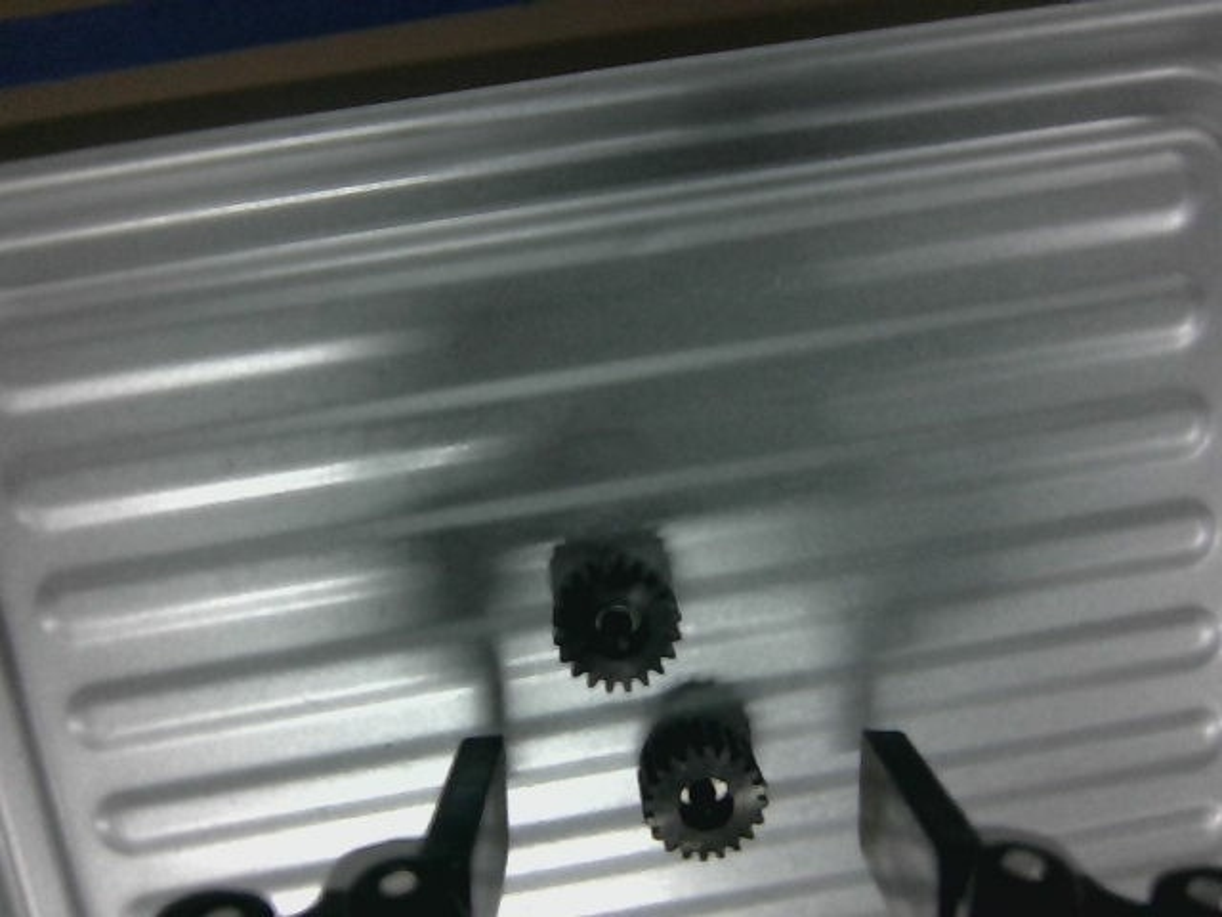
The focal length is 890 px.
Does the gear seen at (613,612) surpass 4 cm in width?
No.
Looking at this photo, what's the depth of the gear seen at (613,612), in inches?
5.8 in.
